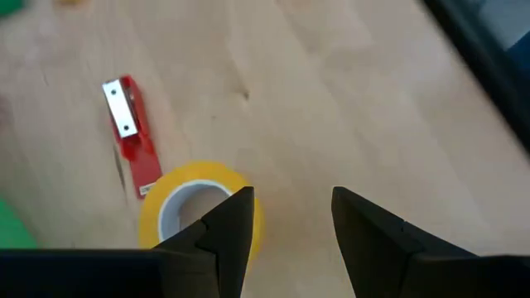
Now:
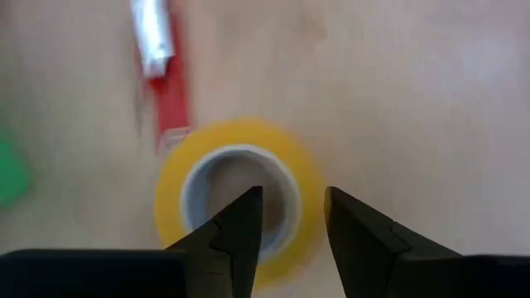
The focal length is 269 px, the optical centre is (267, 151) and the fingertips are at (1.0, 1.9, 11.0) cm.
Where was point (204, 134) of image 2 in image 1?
[172, 174]
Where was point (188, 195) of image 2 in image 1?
[164, 225]
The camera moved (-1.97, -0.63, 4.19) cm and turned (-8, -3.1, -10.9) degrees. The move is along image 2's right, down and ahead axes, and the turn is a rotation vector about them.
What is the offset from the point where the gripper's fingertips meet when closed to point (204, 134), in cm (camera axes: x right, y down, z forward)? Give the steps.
Same point in image 1: (172, 174)
Lens distortion: small, but the shift is too small to rely on once the turn is undone
Estimated depth ≈ 9.6 cm
Right of the camera = (x - centre x) · depth / focal length = (204 - 267) · 9.6 / 269 = -2.2 cm
Down from the camera = (y - centre y) · depth / focal length = (134 - 151) · 9.6 / 269 = -0.6 cm
From the fingertips = (right, down, depth) - fingertips = (-2.2, -0.6, 9.6) - (1.0, 1.9, 11.0) = (-3.2, -2.5, -1.4) cm
Would closing now pinch that exact spot? no
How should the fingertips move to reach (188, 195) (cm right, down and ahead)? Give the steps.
Same point in image 1: (164, 225)
Lens distortion: small
With the camera's turn undone = (164, 225) rotated by (8, 3.1, 10.9) degrees = (174, 167)
Shift in y = 167 - 195 = -28 px
Pixels from centre = 167 - 151 = 16 px
Depth = (focal length · move down - pixels from centre · move ahead) / shift = (269 · (-0.63) - 16 · 4.19) / (-28) = (-169.47 - 67.04) / (-28) = -236.51 / (-28) = 8.4 cm
Right of the camera = (x - centre x) · depth / focal length = (188 - 267) · 8.4 / 269 = -2.5 cm
Down from the camera = (y - centre y) · depth / focal length = (195 - 151) · 8.4 / 269 = 1.4 cm
From the fingertips = (right, down, depth) - fingertips = (-2.5, 1.4, 8.4) - (1.0, 1.9, 11.0) = (-3.5, -0.5, -2.6) cm
Would closing now pinch that exact spot? maybe
